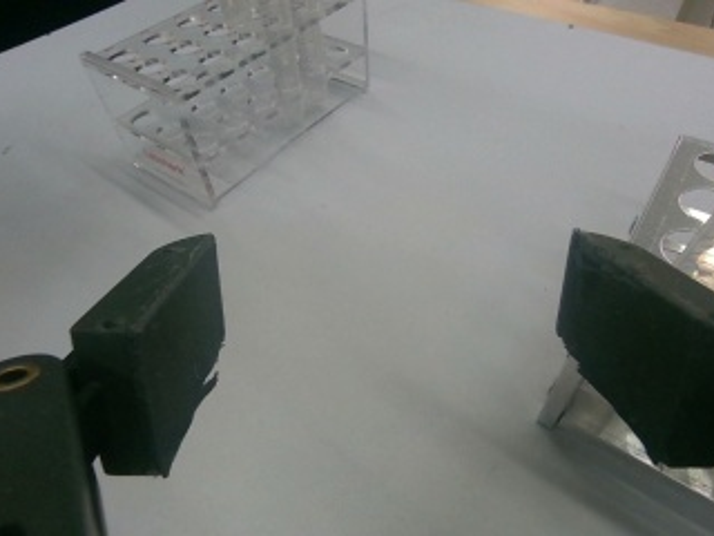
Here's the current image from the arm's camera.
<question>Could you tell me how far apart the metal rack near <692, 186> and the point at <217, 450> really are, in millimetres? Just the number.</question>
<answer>199</answer>
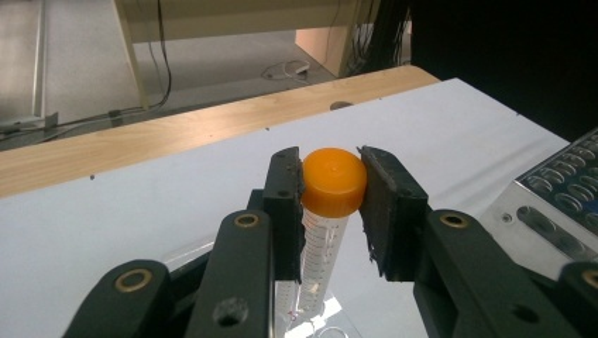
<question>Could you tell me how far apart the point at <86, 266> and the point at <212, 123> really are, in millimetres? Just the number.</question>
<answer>235</answer>
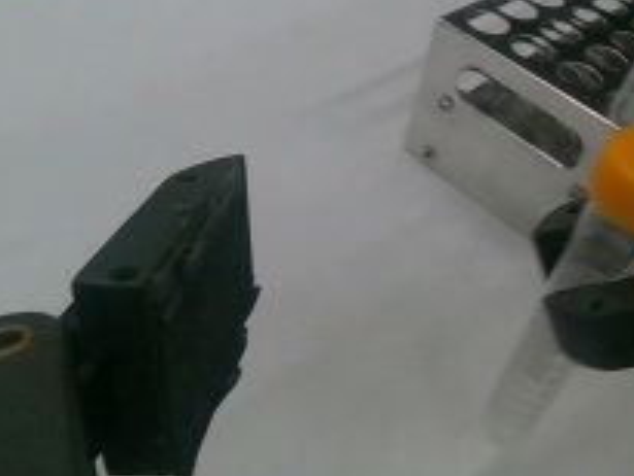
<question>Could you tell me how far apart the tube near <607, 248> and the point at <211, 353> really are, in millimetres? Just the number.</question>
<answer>85</answer>
